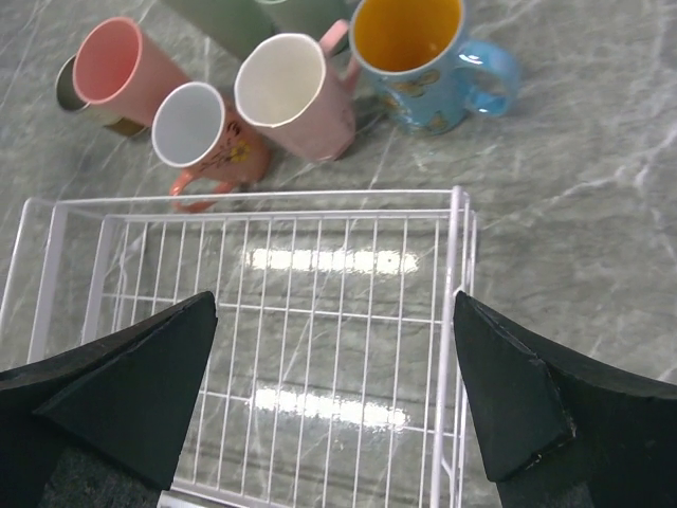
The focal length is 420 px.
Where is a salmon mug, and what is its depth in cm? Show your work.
Location: (201, 137)
Edges: (186, 83), (227, 191)
Size in pixels = √((227 − 186)² + (191 − 83)²) = 116 px
Physical size ≈ 11.3 cm
Depth = focal length × physical size ÷ size in pixels = 420 × 11.3 ÷ 116 = 40.9 cm
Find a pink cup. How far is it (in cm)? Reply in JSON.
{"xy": [109, 64], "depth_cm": 42.2}
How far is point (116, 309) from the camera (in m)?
0.51
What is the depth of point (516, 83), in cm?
30.7
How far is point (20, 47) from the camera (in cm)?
66.4
